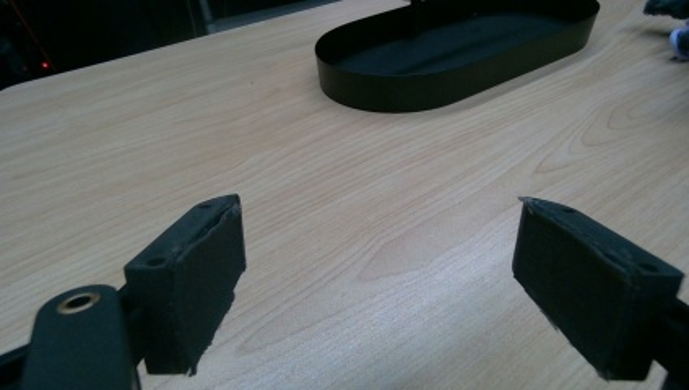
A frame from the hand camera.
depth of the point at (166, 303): 66 mm
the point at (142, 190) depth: 233 mm
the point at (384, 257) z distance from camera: 175 mm
